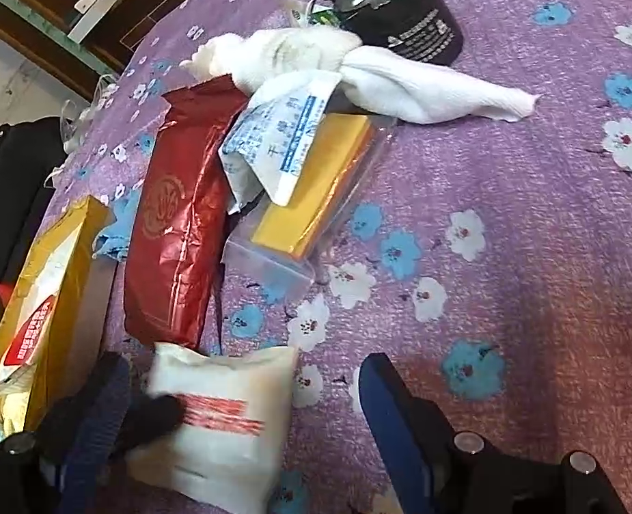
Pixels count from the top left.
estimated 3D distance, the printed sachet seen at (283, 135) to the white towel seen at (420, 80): 66 millimetres
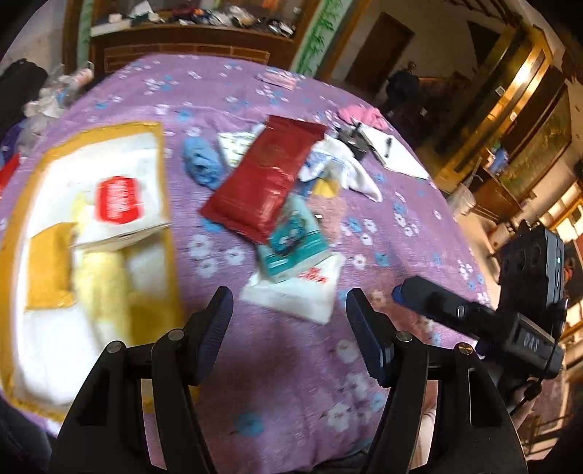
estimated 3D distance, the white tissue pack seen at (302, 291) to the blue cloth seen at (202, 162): 162 millimetres
